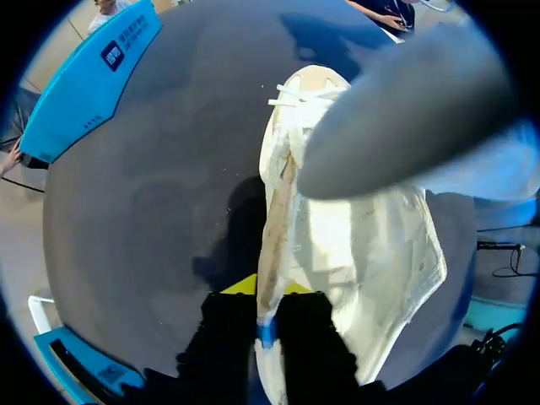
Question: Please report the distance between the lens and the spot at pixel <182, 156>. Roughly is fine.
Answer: 7 inches

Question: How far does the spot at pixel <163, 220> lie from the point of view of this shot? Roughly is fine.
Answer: 6 inches

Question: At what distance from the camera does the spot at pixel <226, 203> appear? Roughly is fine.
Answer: 6 inches

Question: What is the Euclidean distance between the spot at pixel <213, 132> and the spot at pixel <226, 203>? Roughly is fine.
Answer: 3 inches

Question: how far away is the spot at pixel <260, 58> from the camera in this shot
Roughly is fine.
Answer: 8 inches

